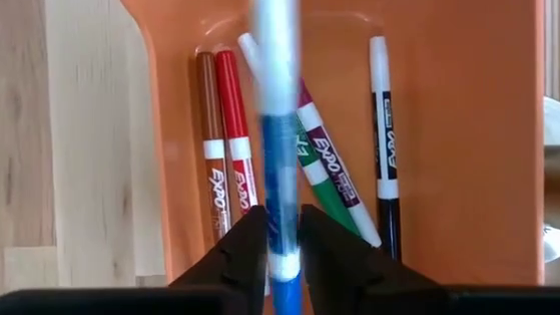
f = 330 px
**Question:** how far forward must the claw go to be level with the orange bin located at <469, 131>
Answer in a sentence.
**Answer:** Measured along the approach axis, the fingertips are short of the orange bin located at <469, 131> by 1.7 inches.

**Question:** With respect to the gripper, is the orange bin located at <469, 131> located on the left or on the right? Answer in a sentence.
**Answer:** Relative to the end effector, the orange bin located at <469, 131> falls on the right.

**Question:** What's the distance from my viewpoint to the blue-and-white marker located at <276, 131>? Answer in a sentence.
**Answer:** From the viewpoint of this photo, the blue-and-white marker located at <276, 131> is 3.8 inches away.

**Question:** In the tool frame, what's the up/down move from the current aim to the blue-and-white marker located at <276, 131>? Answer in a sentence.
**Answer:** The vertical component of the blue-and-white marker located at <276, 131>'s offset from the gripper axis, in the wrist image, is 1.2 inches up.

